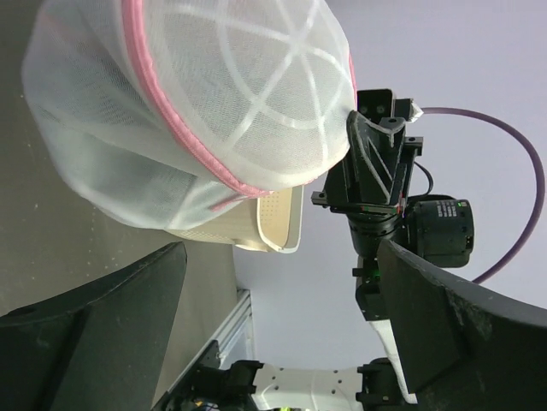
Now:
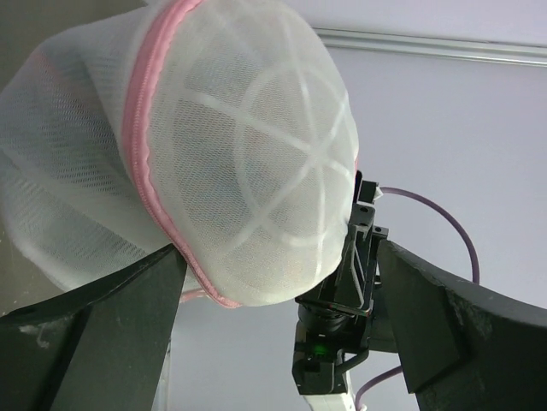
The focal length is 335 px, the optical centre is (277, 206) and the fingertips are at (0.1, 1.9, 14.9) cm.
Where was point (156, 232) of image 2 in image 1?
[172, 142]
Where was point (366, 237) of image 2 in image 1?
[394, 142]
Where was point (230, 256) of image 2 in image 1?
[240, 142]
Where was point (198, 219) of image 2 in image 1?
[205, 112]
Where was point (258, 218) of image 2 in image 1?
[257, 106]
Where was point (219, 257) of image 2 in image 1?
[230, 144]
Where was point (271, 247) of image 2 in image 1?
[274, 131]
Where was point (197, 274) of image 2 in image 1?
[215, 169]
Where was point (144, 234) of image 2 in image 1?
[165, 148]
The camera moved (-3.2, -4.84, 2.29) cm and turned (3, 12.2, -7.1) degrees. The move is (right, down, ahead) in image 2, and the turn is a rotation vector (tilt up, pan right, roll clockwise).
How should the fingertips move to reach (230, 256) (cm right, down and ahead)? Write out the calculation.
Same point in image 1: (240, 142)
Lens distortion: small
Without the rotation = (240, 142) rotated by (-3, -12.2, 7.1) degrees = (173, 149)
Disparity in y = 149 - 256 = -107 px
Pixels from centre = 149 - 206 = -57 px
Depth = (focal length · move down - pixels from centre · move ahead) / disparity = (335 · (-4.84) - (-57) · 2.29) / (-107) = (-1621.4 - (-130.53)) / (-107) = -1490.87 / (-107) = 13.9 cm
Right of the camera = (x - centre x) · depth / focal length = (230 - 277) · 13.9 / 335 = -2.0 cm
Down from the camera = (y - centre y) · depth / focal length = (256 - 206) · 13.9 / 335 = 2.1 cm
From the fingertips = (right, down, depth) - fingertips = (-2.0, 2.1, 13.9) - (0.1, 1.9, 14.9) = (-2.1, 0.2, -1.0) cm
Between the fingers? maybe
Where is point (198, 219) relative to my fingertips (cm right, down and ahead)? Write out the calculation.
Same point in image 1: (205, 112)
Lens distortion: small
Without the rotation = (205, 112) rotated by (-3, -12.2, 7.1) degrees = (140, 112)
Disparity in y = 112 - 219 = -107 px
Pixels from centre = 112 - 206 = -94 px
Depth = (focal length · move down - pixels from centre · move ahead) / disparity = (335 · (-4.84) - (-94) · 2.29) / (-107) = (-1621.4 - (-215.26)) / (-107) = -1406.14 / (-107) = 13.1 cm
Right of the camera = (x - centre x) · depth / focal length = (198 - 277) · 13.1 / 335 = -3.1 cm
Down from the camera = (y - centre y) · depth / focal length = (219 - 206) · 13.1 / 335 = 0.5 cm
From the fingertips = (right, down, depth) - fingertips = (-3.1, 0.5, 13.1) - (0.1, 1.9, 14.9) = (-3.2, -1.4, -1.8) cm
Between the fingers? no
